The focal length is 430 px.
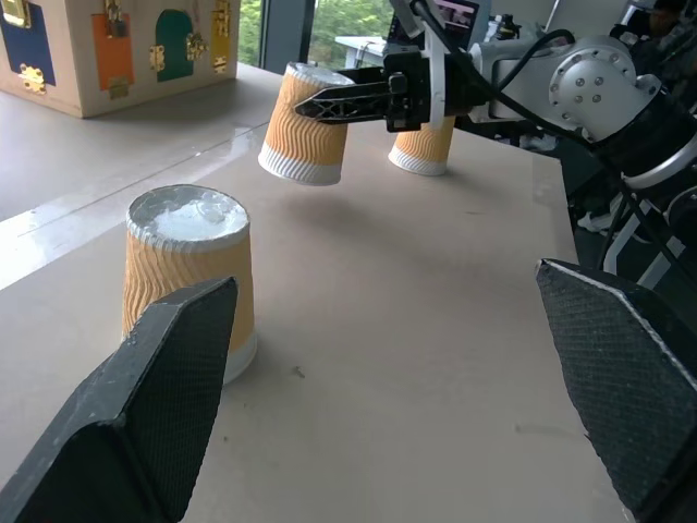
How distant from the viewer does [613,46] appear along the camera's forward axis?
11.79 inches

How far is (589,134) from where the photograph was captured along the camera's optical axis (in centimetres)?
32.7

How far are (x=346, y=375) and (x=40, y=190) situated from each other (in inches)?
11.09

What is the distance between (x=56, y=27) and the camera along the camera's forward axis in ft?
1.280

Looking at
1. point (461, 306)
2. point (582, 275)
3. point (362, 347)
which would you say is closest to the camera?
point (582, 275)

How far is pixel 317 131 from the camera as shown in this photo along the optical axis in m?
0.370

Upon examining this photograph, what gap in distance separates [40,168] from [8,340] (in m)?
0.203

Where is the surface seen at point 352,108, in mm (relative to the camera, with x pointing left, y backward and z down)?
(-2, -339, -123)

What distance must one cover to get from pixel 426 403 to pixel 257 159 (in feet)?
1.037

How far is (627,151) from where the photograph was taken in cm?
32.4

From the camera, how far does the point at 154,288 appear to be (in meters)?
0.184

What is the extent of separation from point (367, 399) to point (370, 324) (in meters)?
0.059

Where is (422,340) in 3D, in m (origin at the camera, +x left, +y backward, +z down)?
(-0.046, -0.273, 0.049)

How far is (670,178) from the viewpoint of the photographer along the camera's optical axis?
32.3 cm

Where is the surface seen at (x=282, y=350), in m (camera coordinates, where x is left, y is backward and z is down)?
(0.038, -0.243, 0.049)

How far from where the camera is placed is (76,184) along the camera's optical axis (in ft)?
1.130

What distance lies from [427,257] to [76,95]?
38.3 cm

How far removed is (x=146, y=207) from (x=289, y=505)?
14.1cm

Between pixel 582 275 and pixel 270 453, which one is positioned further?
pixel 270 453

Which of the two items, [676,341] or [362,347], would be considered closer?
[676,341]

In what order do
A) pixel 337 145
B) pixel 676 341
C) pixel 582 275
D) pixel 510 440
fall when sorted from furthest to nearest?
pixel 337 145
pixel 510 440
pixel 582 275
pixel 676 341

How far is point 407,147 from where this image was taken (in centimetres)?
49.9
